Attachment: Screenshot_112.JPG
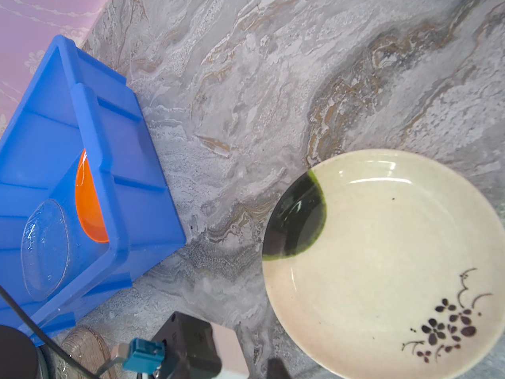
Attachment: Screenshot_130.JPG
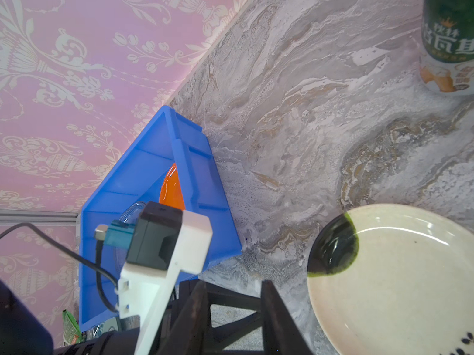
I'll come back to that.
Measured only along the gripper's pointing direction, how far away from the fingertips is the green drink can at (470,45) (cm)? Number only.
9.2
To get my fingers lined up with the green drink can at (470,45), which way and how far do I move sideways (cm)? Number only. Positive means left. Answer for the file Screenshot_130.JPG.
-15.7
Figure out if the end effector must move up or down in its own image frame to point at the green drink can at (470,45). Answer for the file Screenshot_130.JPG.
up
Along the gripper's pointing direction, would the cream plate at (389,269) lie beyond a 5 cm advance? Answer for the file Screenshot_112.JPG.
yes
